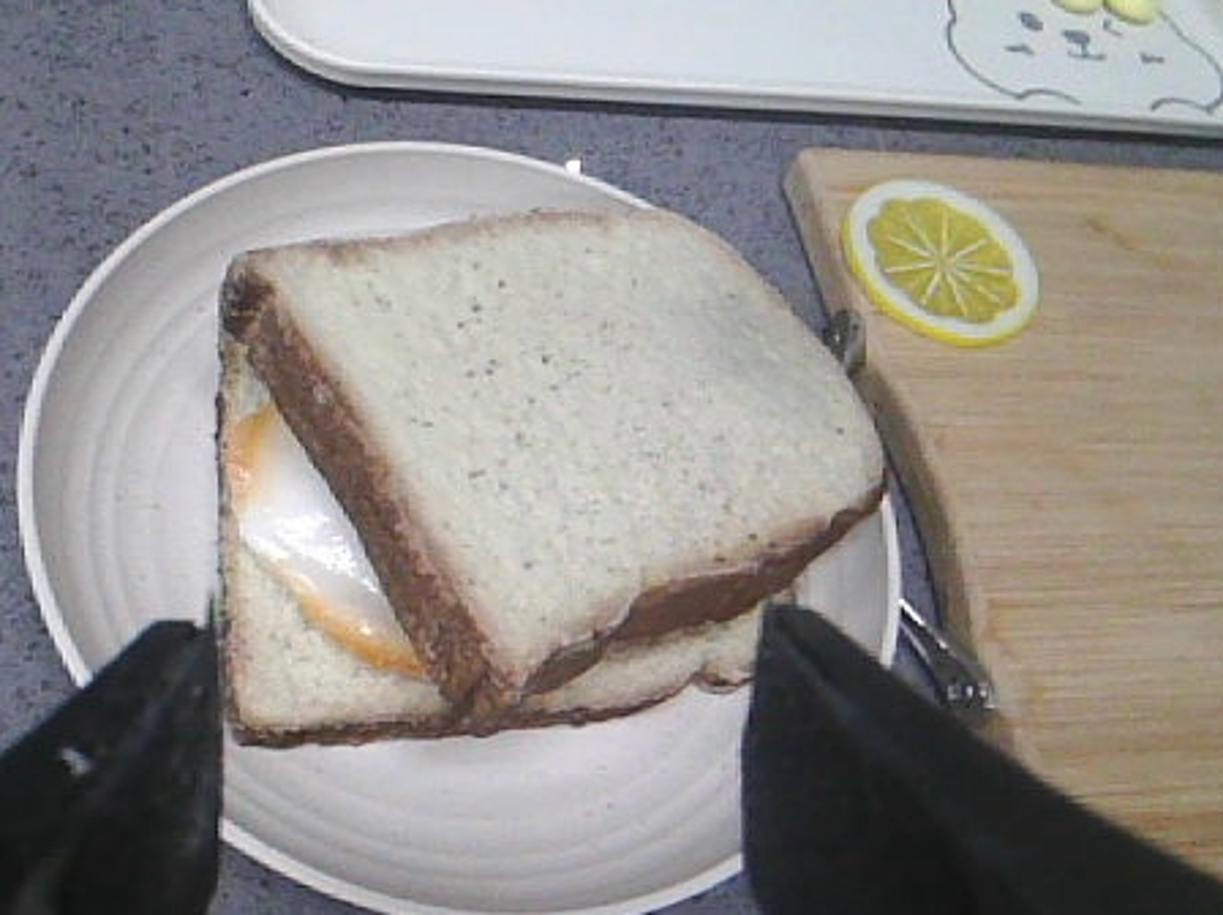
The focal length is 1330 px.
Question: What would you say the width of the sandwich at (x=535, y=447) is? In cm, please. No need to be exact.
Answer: Close to 15 cm.

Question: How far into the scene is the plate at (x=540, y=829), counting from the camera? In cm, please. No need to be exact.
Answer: The plate at (x=540, y=829) sits about 28 cm away.

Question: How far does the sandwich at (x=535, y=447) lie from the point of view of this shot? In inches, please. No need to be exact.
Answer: Around 11 in.

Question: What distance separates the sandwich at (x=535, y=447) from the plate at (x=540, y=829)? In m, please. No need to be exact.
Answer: Around 0.08 m, point to point.

